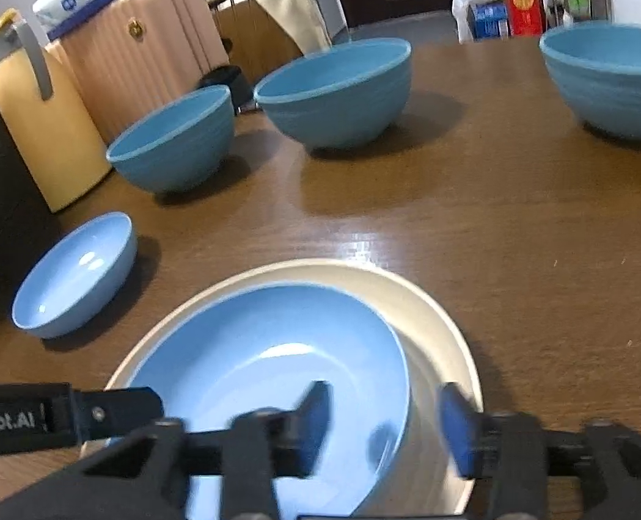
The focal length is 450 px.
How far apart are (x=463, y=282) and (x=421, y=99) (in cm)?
29.7

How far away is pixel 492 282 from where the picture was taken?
0.790ft

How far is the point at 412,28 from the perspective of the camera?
3982 mm

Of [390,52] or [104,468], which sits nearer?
[104,468]

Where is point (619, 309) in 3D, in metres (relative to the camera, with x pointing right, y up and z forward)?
(0.152, -0.024, 0.196)

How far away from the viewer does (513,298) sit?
227mm

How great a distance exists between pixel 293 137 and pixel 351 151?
56 mm

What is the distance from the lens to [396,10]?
14.203 feet

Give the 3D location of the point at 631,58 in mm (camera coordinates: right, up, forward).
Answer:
(282, 198, 324)

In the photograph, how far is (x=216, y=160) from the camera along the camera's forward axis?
0.47 metres

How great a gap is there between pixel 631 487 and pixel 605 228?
9.20 inches

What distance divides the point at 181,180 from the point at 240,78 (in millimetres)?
258

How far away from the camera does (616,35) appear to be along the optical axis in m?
0.33

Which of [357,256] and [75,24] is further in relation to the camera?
[75,24]

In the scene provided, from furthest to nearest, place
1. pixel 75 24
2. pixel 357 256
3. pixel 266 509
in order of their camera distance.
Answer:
1. pixel 75 24
2. pixel 357 256
3. pixel 266 509

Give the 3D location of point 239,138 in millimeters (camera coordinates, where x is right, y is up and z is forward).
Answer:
(-105, 153, 560)

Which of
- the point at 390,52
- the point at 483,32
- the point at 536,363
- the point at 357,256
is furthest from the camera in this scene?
the point at 483,32

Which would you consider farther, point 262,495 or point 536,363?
point 536,363

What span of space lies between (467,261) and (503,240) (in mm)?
29

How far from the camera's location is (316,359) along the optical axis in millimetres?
204

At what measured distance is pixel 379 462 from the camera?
157 mm

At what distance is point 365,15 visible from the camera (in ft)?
14.62

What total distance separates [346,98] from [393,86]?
45 mm
